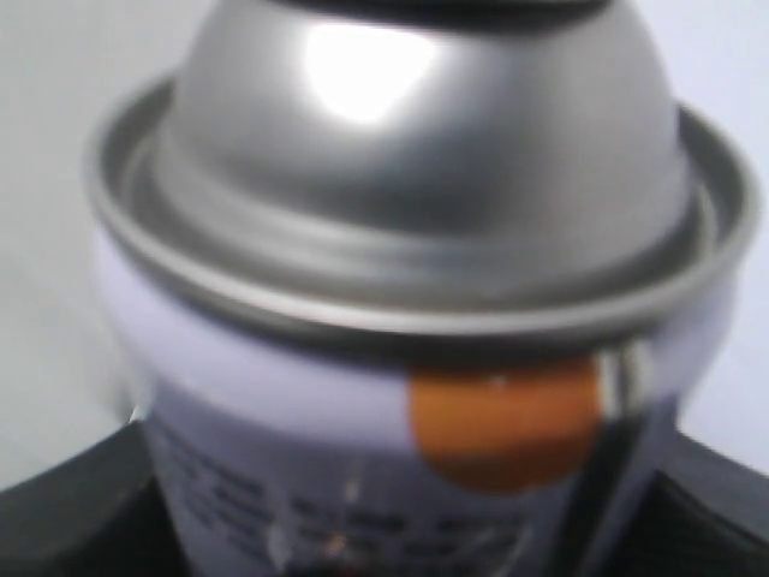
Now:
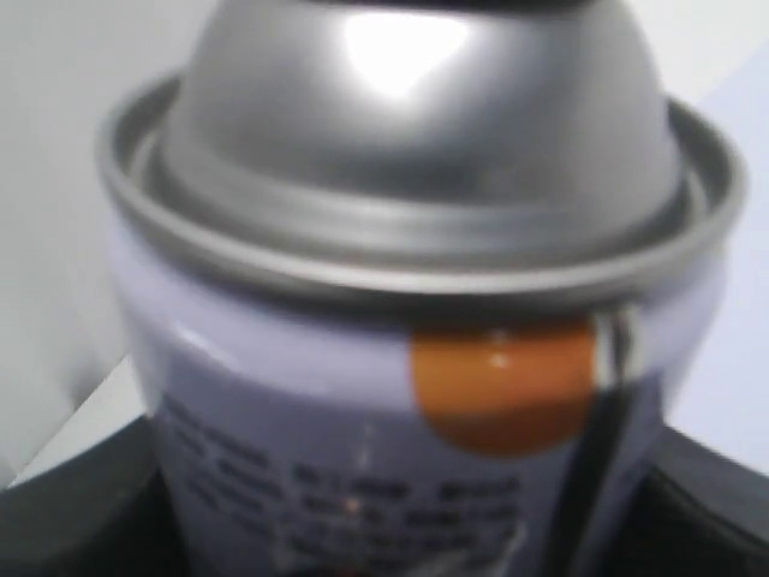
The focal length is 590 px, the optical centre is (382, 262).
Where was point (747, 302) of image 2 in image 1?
[749, 135]
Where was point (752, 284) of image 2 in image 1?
[751, 111]
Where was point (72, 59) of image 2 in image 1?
out of view
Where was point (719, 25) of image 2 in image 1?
out of view
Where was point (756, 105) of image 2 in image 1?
out of view
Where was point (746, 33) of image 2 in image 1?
out of view
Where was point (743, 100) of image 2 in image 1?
out of view
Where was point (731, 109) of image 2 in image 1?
out of view
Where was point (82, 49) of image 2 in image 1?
out of view
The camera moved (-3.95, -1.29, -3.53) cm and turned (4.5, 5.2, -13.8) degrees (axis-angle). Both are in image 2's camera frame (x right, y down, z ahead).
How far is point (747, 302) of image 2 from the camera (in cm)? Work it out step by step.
In image 1: (749, 135)
Lens distortion: small
With the camera's turn undone = (749, 135) rotated by (-4.5, -5.2, 13.8) degrees = (689, 267)
Disparity in x = 689 - 747 = -58 px
Pixels from centre = 689 - 382 = 307 px
Depth = (focal length * move right - pixels from centre * move ahead) / disparity = (590 * (-3.95) - 307 * (-3.53)) / (-58) = (-2330.5 - (-1083.71)) / (-58) = -1246.79 / (-58) = 21.5 cm
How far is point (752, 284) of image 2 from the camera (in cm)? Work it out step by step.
In image 1: (751, 111)
Lens distortion: small
With the camera's turn undone = (751, 111) rotated by (-4.5, -5.2, 13.8) degrees = (695, 245)
Disparity in x = 695 - 752 = -57 px
Pixels from centre = 695 - 382 = 313 px
Depth = (focal length * move right - pixels from centre * move ahead) / disparity = (590 * (-3.95) - 313 * (-3.53)) / (-57) = (-2330.5 - (-1104.89)) / (-57) = -1225.61 / (-57) = 21.5 cm
